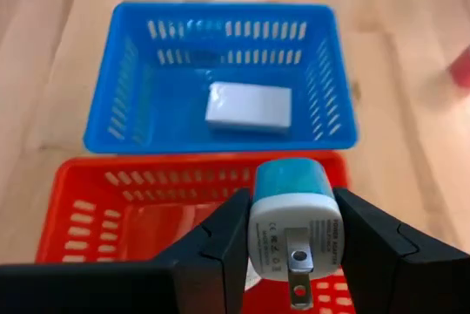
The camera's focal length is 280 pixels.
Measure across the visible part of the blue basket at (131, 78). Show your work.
True size: about 15.1 cm
Edges: (97, 78), (345, 78)
Size in the image = 345 - 97 = 248 px
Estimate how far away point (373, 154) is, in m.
0.225
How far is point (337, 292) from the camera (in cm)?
16.4
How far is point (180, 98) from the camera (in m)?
0.232
